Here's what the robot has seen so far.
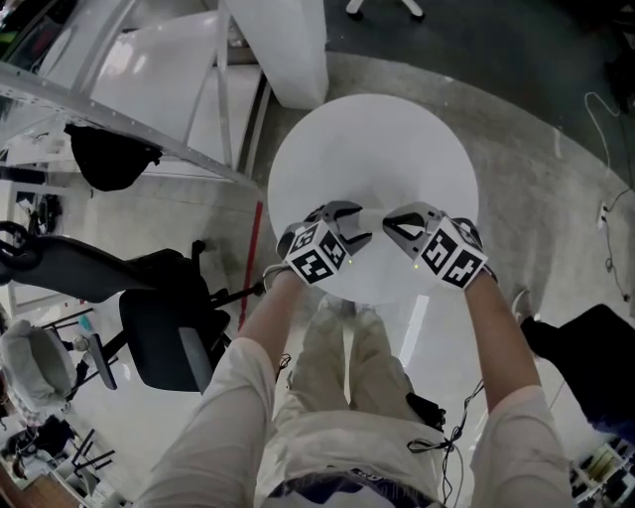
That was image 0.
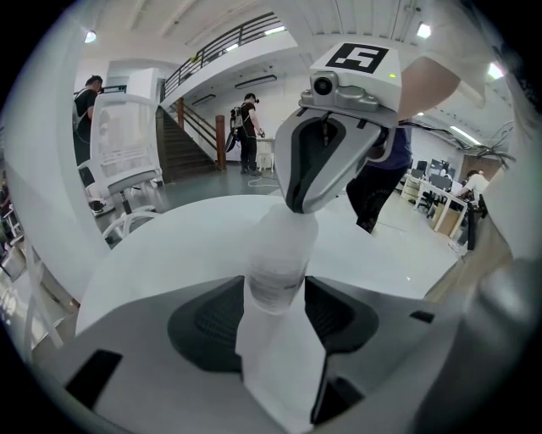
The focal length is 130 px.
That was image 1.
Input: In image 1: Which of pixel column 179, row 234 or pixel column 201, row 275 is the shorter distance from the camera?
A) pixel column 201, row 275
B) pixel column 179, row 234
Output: A
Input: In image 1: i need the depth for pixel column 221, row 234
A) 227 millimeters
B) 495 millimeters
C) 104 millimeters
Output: A
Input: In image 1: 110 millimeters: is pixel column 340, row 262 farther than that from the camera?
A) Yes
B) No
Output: A
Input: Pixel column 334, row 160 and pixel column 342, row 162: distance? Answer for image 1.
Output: 6 millimeters.
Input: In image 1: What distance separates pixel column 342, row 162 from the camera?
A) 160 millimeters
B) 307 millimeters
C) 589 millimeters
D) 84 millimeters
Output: D
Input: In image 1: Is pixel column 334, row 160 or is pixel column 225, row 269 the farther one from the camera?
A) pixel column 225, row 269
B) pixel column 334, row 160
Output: A
